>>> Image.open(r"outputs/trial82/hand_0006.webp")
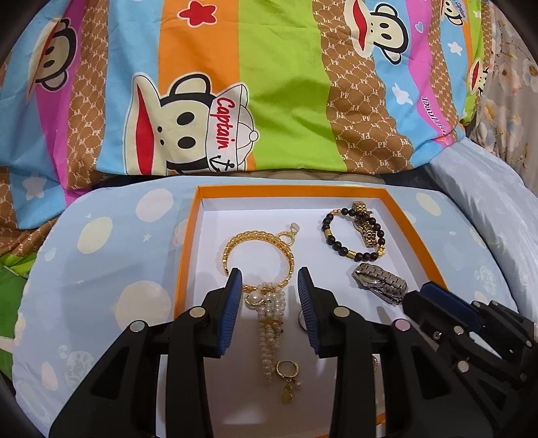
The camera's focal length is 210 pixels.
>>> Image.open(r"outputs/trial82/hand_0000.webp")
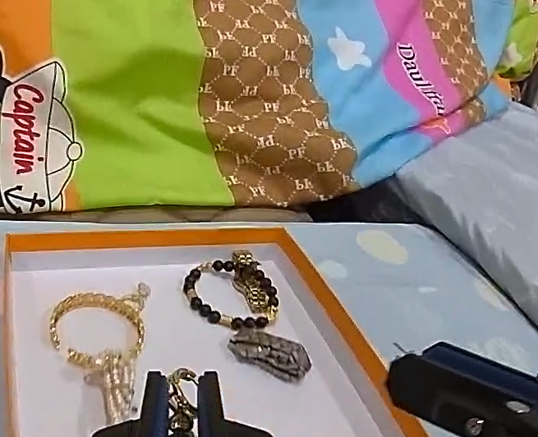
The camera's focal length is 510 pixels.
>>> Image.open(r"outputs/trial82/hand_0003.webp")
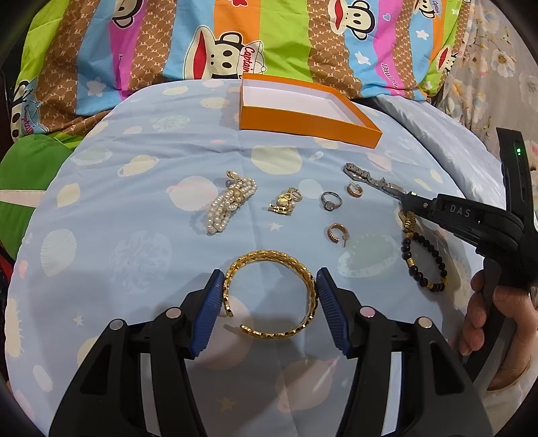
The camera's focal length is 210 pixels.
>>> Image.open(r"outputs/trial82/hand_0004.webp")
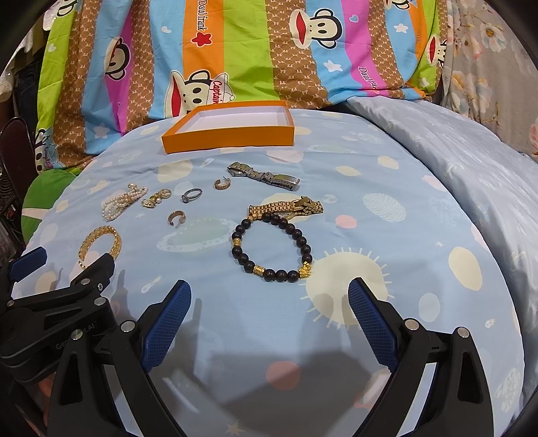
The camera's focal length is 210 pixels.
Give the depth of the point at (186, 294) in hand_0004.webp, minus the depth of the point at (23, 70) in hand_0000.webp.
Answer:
-11.8 in
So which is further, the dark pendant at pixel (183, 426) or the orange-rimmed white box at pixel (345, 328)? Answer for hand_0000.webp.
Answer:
The orange-rimmed white box
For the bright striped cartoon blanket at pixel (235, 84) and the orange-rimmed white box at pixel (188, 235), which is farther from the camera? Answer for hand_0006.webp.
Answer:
The bright striped cartoon blanket
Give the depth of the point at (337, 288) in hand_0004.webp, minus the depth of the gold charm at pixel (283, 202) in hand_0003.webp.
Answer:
-1.4 in
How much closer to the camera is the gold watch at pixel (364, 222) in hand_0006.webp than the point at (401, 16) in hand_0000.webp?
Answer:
18.6 in
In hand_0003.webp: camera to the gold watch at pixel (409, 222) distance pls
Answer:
7.3 in
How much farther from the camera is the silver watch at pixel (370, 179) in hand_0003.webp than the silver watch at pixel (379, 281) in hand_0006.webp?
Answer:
2.9 in
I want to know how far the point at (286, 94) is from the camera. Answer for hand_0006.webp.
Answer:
11.4 in
